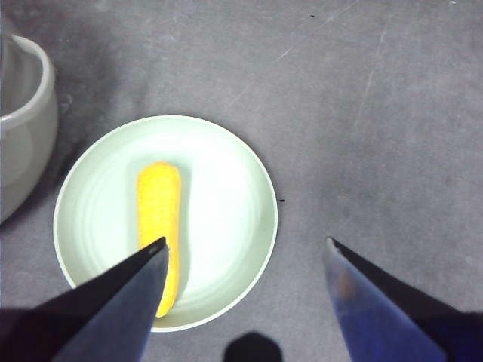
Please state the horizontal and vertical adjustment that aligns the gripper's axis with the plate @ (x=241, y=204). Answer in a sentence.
The sideways and vertical offset from the gripper's axis to the plate @ (x=241, y=204) is 0.2 inches to the left and 3.0 inches down.

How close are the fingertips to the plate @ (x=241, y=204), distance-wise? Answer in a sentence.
The Euclidean distance from the gripper fingertips to the plate @ (x=241, y=204) is 8.4 inches.

